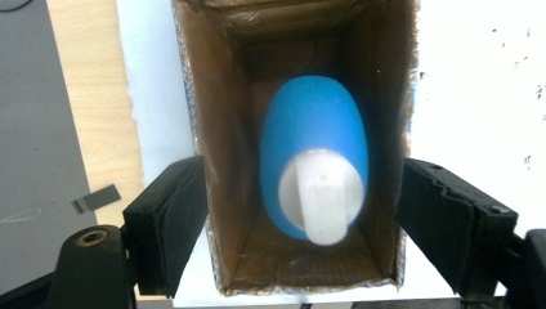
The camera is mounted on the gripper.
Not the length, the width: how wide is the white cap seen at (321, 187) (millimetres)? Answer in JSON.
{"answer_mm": 35}

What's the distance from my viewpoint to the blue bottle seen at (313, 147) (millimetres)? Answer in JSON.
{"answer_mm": 119}

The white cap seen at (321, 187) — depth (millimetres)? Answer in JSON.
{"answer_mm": 112}

